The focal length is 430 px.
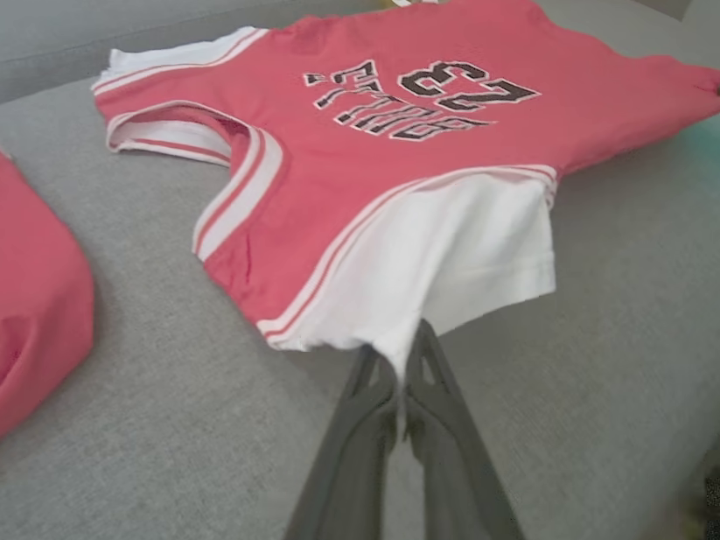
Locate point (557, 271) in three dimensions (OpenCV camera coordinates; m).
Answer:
(0.119, 0.001, 0.249)

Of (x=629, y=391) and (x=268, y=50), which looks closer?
(x=629, y=391)

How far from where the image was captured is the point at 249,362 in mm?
202

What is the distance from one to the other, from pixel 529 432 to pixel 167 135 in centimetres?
28.1

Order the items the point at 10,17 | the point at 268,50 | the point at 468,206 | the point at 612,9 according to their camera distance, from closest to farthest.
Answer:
the point at 468,206 → the point at 268,50 → the point at 10,17 → the point at 612,9

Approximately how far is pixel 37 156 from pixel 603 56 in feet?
1.493

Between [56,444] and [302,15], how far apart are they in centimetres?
59.8

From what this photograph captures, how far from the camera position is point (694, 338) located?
0.794 feet

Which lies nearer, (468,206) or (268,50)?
(468,206)

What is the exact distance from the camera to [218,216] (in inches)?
9.21

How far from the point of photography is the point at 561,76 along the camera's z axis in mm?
351

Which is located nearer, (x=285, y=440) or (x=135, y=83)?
(x=285, y=440)

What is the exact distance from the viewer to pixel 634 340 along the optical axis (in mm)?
232

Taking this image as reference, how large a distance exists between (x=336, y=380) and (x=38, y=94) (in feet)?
1.117

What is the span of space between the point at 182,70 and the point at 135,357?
23.2cm

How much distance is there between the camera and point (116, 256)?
0.770ft

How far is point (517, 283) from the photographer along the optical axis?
0.494 ft

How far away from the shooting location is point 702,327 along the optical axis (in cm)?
24.7

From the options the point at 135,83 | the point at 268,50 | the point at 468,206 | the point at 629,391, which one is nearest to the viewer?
the point at 468,206

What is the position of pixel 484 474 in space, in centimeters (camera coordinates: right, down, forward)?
(1.9, 3.2, 6.3)

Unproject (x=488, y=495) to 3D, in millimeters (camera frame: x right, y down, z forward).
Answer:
(19, 33, 59)

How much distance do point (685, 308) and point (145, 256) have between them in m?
0.320

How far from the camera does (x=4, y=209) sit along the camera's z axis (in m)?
0.241
